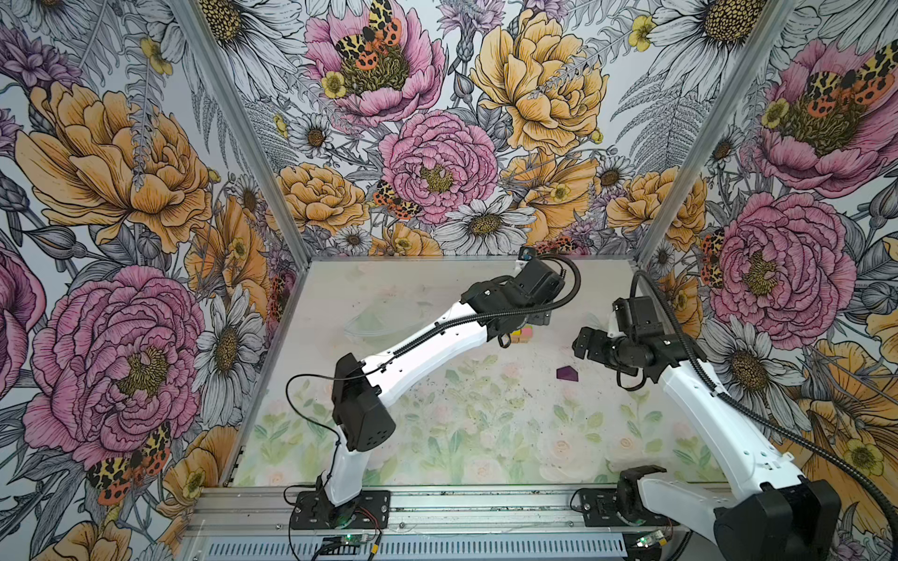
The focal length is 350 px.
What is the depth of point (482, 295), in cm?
54.4
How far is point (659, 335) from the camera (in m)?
0.61
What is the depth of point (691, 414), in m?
0.50
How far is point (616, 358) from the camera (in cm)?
67.5
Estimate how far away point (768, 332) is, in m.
0.78
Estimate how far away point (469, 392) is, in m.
0.93
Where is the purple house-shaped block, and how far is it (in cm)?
(565, 372), 96.2 cm
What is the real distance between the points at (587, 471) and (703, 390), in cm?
41.9
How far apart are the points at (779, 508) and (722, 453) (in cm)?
7.5
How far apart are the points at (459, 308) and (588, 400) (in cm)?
57.0
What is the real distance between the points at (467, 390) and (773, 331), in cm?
70.0
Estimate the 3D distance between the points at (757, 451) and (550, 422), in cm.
49.4
